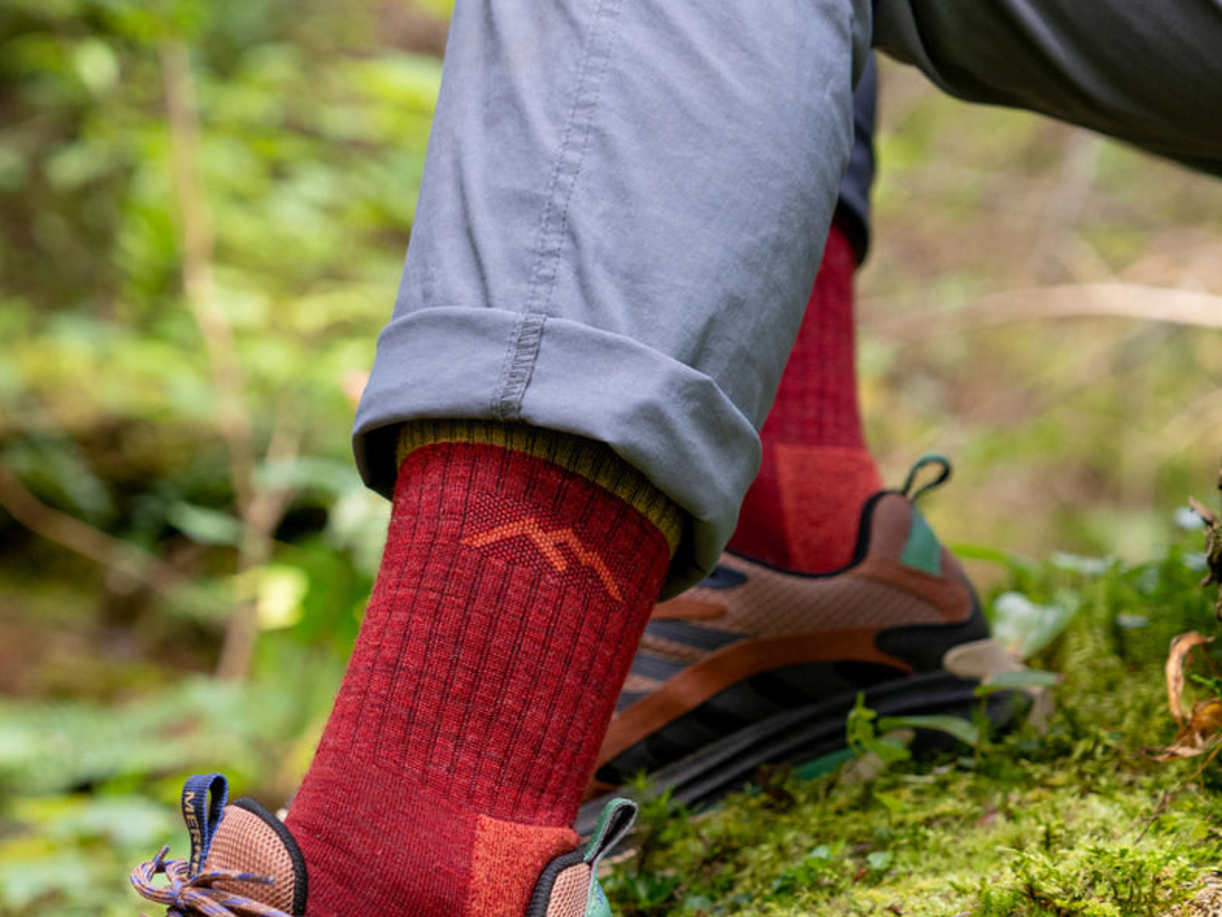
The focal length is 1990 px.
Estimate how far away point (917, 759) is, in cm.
84.5
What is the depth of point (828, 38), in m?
0.62
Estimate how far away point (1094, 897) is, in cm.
68.8
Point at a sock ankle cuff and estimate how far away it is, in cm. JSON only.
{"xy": [560, 458], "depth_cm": 61.3}
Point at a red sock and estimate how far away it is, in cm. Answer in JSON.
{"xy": [479, 686], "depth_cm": 63.9}
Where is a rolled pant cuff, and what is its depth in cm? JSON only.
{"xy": [569, 405], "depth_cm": 58.8}
